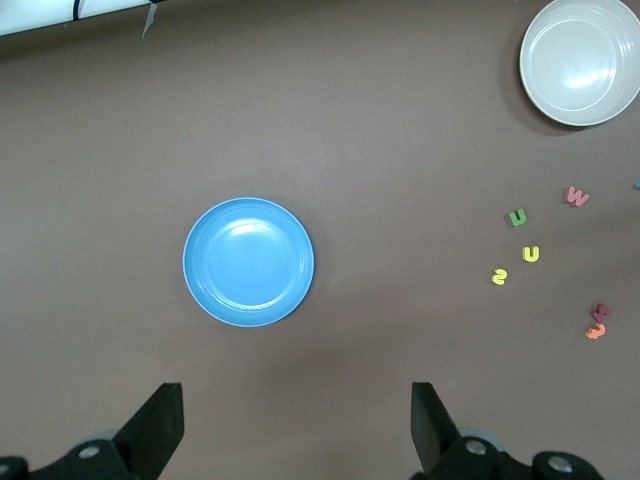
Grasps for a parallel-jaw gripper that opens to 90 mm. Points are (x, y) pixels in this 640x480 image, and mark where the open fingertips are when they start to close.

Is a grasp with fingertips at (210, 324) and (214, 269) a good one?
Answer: No

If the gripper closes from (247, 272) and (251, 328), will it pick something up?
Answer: Yes

